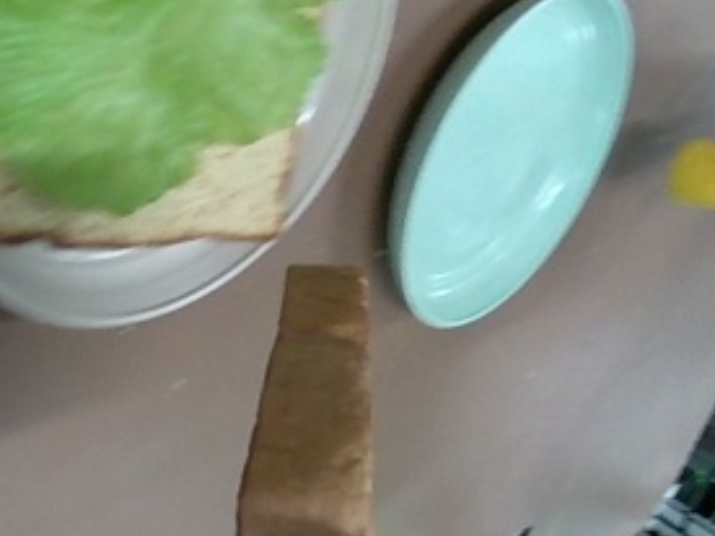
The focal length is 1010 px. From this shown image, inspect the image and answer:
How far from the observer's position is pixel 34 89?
30.6cm

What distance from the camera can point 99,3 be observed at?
0.310 m

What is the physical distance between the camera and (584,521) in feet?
4.160

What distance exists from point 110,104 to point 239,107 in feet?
0.168

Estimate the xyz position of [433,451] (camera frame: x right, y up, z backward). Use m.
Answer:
(0.057, -0.138, -0.744)

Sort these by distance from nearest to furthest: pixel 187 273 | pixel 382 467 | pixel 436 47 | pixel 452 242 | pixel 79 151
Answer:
pixel 79 151 → pixel 187 273 → pixel 436 47 → pixel 452 242 → pixel 382 467

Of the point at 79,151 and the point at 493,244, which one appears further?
the point at 493,244

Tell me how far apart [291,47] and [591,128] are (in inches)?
12.37

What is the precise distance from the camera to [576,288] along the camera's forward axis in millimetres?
815

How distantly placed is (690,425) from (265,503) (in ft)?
4.871

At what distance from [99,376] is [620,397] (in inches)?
31.68

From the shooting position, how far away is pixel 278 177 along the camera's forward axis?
1.303ft

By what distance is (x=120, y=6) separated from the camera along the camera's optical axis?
31.6cm

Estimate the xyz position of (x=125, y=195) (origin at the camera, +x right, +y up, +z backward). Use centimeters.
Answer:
(-7.9, 2.4, -34.7)

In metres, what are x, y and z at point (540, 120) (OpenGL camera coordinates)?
(0.108, 0.086, -0.601)

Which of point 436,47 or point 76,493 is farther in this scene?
point 436,47

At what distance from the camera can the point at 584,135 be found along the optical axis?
0.631m

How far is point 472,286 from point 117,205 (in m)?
0.310

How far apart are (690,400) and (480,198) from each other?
0.948 metres

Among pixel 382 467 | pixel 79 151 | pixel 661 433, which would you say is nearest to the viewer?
pixel 79 151

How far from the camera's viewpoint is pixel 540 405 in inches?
34.88

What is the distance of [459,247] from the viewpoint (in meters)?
0.595
